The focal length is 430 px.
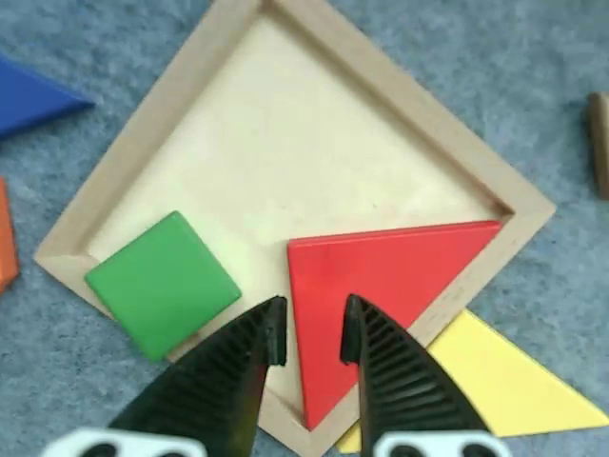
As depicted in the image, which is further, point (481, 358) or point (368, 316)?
point (481, 358)

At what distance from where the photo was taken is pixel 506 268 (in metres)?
0.147

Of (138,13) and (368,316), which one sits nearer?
(368,316)

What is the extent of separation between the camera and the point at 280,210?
0.144 m

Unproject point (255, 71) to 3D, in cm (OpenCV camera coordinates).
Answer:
(-1.9, -5.0, 13.7)

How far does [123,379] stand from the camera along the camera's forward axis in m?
0.158

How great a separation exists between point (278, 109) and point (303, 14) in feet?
0.093

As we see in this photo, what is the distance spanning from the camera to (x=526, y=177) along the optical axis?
14.1 centimetres

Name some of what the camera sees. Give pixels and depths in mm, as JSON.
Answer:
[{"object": "yellow triangle", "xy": [495, 376], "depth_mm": 145}, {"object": "square wooden tray", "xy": [144, 129], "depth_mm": 134}, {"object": "green square", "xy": [164, 282], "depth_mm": 137}, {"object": "red triangle", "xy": [381, 271], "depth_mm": 139}]

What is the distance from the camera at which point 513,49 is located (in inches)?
5.30

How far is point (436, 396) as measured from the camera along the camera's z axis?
0.086 metres

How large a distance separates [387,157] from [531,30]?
0.058 m

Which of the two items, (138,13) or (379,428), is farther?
(138,13)

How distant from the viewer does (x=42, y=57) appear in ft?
0.454

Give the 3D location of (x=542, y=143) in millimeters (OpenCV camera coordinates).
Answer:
(73, -28, 139)

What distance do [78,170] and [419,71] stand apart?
0.383 feet

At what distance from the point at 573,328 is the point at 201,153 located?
0.141 metres

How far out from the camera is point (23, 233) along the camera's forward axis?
14.9cm
